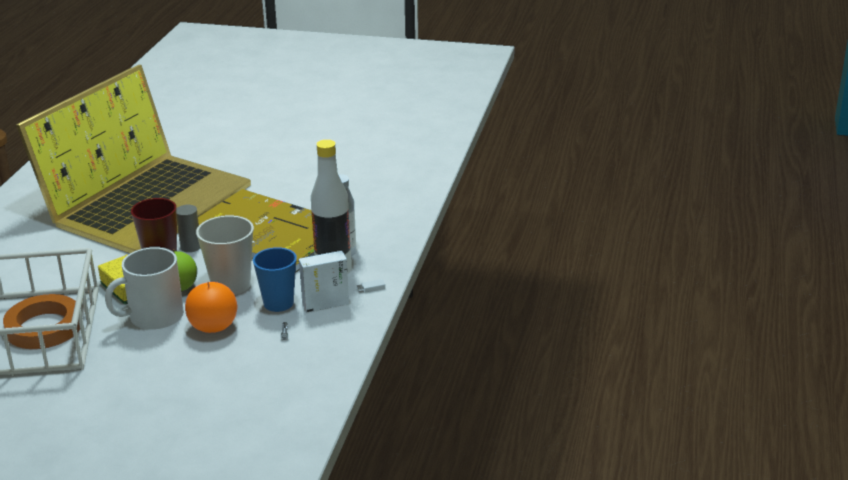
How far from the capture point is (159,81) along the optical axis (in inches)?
108.94

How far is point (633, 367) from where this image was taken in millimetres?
3141

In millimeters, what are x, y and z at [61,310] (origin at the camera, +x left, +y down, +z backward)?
(568, 111, -1974)

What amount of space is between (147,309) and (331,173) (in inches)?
13.88

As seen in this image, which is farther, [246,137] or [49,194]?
[246,137]

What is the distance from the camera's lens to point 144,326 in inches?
76.47

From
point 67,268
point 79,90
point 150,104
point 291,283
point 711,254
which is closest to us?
point 291,283

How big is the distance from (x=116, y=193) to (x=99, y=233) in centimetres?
14.4

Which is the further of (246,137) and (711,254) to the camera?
(711,254)

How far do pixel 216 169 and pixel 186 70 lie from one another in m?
0.525

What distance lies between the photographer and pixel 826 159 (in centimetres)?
409.3

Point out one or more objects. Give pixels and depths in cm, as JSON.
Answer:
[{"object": "bottle", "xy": [330, 206], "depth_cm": 199.3}]

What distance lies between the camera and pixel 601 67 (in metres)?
4.772

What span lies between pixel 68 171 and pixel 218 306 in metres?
0.516

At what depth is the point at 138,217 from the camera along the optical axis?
6.648 ft

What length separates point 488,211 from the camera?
383.2 centimetres

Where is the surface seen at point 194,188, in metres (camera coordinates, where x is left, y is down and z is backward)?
(0.421, -0.095, -2.312)

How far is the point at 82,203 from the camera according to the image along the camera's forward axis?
225.9 cm
